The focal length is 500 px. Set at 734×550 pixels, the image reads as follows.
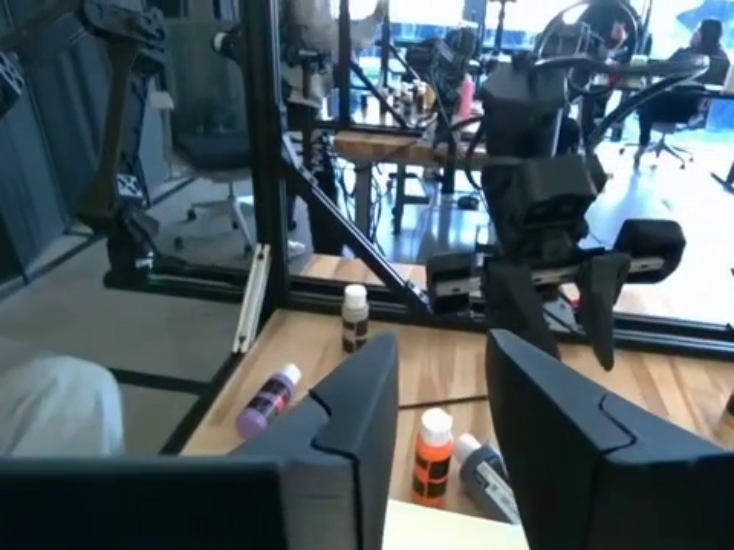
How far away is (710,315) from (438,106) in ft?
3.839

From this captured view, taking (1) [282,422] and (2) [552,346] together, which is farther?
(2) [552,346]

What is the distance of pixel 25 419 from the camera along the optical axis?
54.9cm

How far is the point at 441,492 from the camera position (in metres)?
0.465

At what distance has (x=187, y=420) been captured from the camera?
1.864 ft

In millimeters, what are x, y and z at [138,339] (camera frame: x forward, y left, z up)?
(2030, 893, -255)

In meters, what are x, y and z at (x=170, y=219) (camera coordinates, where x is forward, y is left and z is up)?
(2.948, 1.119, 0.321)

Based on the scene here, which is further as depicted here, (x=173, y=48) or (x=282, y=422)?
(x=173, y=48)

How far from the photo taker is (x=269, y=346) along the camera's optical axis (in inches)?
27.16

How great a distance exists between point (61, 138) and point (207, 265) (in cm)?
234.8

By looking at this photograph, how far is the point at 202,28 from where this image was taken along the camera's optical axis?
102.79 inches

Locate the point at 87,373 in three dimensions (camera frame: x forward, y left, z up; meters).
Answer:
(0.592, 0.316, -0.112)

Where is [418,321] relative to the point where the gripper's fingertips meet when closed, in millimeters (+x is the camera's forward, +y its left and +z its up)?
(623, -57, -51)

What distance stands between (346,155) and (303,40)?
39.8cm

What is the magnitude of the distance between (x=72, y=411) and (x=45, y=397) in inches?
1.42

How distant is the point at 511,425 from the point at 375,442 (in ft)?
0.105

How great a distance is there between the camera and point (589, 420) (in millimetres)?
65

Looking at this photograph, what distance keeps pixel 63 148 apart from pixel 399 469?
2.832 m

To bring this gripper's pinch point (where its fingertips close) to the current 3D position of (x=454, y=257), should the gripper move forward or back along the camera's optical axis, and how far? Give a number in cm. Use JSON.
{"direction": "forward", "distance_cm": 23.9}

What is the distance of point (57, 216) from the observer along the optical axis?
266.3 centimetres

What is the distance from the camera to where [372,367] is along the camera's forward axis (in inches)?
3.34

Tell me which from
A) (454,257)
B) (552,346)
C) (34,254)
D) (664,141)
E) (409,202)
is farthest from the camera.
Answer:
(664,141)

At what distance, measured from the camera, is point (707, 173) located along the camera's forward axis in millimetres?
4157

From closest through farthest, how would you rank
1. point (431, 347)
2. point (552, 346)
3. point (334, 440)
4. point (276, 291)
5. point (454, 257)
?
point (334, 440) < point (552, 346) < point (454, 257) < point (431, 347) < point (276, 291)

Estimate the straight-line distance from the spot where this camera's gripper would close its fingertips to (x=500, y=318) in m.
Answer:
0.261

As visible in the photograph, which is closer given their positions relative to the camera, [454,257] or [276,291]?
[454,257]

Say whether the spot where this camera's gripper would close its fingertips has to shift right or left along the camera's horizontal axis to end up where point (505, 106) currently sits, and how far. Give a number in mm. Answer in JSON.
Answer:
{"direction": "right", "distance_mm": 79}
